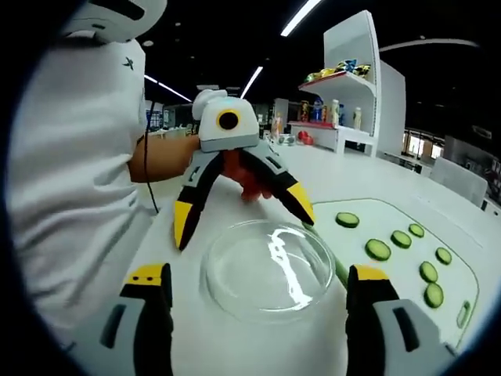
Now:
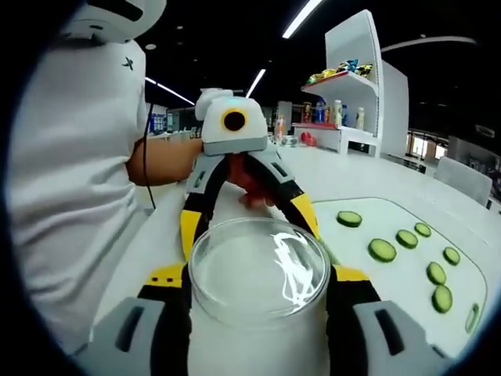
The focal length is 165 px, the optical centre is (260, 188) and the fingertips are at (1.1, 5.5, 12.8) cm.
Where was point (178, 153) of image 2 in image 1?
[174, 150]
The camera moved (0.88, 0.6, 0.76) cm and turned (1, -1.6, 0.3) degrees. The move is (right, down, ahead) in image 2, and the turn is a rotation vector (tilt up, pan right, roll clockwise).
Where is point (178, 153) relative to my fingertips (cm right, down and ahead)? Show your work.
In image 1: (174, 150)
Lens distortion: too large to triangulate
Depth: about 27.6 cm
Right of the camera: about -15.3 cm
Down from the camera: about -6.6 cm
Offset = (right, down, depth) - fingertips = (-15.3, -6.6, 27.6) - (1.1, 5.5, 12.8) = (-16.4, -12.1, 14.8) cm
Between the fingers? no
